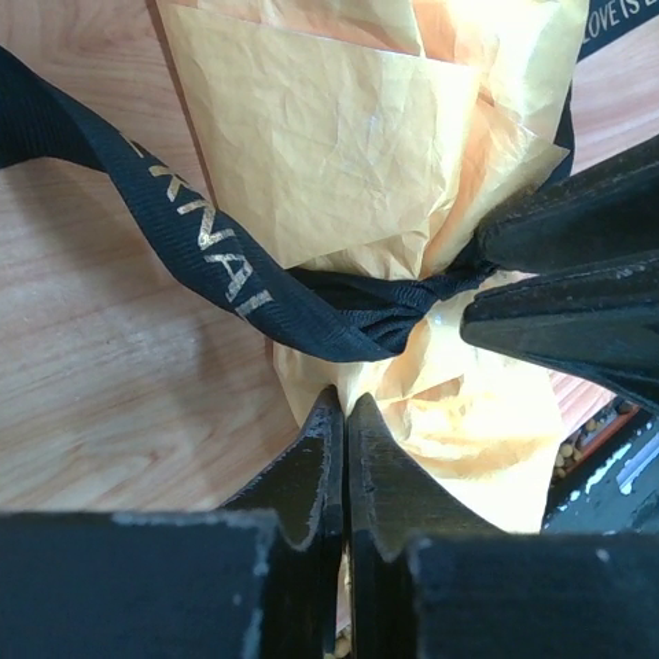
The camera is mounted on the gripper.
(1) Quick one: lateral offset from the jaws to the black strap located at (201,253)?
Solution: 2.6cm left.
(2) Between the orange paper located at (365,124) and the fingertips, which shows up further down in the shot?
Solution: The fingertips.
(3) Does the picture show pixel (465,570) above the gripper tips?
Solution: No.
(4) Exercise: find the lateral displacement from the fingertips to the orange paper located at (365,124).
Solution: 0.4cm right.
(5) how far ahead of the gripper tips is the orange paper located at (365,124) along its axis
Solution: Around 2.0cm.
